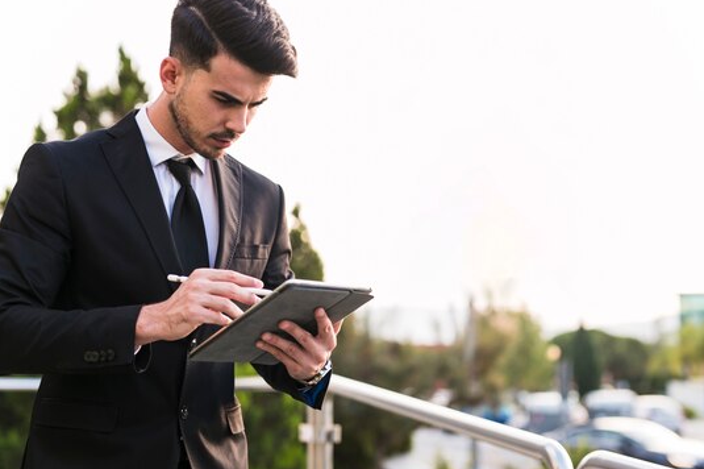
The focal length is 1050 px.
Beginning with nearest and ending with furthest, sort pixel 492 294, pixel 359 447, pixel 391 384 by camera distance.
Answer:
pixel 359 447 < pixel 391 384 < pixel 492 294

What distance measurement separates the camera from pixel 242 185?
1.87 m

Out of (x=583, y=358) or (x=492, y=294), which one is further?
(x=583, y=358)

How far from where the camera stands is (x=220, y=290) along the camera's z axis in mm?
1479

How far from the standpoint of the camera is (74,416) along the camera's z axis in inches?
63.2

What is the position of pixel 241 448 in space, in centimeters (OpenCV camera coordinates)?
(-19, 36, 179)

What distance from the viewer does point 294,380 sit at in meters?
1.80

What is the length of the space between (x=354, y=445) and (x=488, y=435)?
18137 millimetres

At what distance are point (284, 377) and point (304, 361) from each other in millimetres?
177

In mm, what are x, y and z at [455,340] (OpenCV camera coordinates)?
(4004, 4080, 40528)

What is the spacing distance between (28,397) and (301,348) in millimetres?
4688

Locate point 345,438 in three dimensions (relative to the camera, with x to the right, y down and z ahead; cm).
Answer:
(-12, 385, 2000)

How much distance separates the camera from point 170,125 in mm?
1774

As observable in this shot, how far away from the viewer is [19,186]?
5.42ft

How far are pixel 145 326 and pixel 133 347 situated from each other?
0.11 ft

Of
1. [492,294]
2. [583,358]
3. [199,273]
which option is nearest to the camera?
[199,273]

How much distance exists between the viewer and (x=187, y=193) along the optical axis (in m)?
1.73

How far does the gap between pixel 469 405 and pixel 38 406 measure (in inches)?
1438

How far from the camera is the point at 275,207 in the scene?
1932 mm

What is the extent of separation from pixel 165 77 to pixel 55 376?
1.70ft

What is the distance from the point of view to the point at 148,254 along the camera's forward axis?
1.64 metres

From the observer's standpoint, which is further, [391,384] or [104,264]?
[391,384]

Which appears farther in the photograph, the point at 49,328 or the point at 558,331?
the point at 558,331
